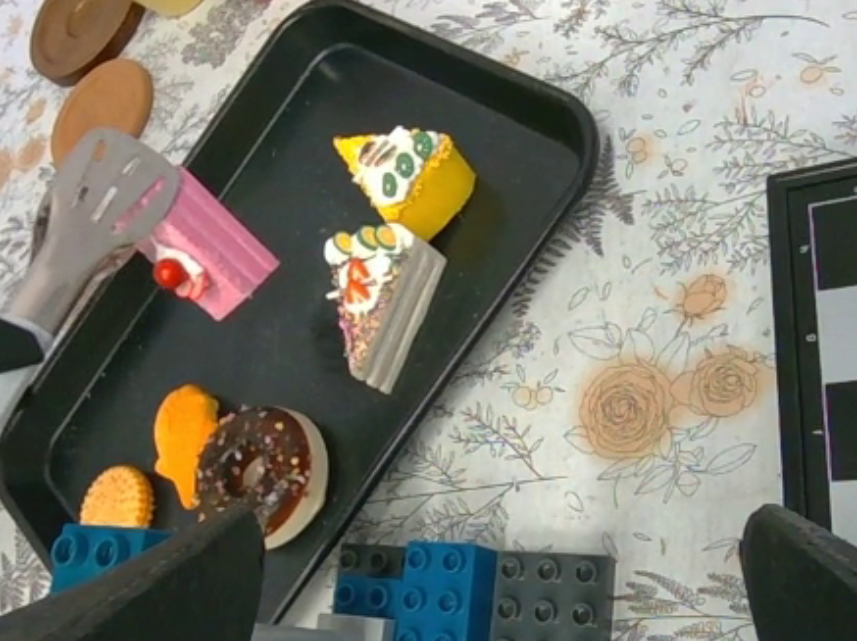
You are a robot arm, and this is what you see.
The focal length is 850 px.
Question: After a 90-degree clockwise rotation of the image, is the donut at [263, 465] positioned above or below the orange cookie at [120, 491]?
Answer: below

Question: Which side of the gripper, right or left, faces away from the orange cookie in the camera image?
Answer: right

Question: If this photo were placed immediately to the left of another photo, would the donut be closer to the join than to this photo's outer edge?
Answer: no

